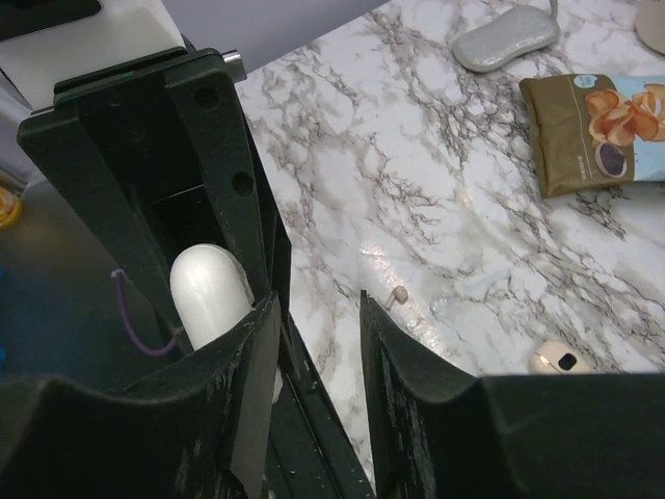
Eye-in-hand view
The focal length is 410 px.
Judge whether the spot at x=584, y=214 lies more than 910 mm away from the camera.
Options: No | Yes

No

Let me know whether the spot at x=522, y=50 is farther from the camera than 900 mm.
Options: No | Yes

No

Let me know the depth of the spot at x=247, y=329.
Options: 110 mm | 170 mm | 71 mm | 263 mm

110 mm

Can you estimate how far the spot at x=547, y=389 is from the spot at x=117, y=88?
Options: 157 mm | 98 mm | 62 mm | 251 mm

157 mm

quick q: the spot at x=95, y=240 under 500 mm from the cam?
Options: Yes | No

No

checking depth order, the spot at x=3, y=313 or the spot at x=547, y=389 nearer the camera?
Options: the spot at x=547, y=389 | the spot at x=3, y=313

the spot at x=547, y=389

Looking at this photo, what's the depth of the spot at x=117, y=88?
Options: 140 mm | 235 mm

140 mm

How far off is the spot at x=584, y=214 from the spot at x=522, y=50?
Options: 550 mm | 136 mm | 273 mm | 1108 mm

273 mm

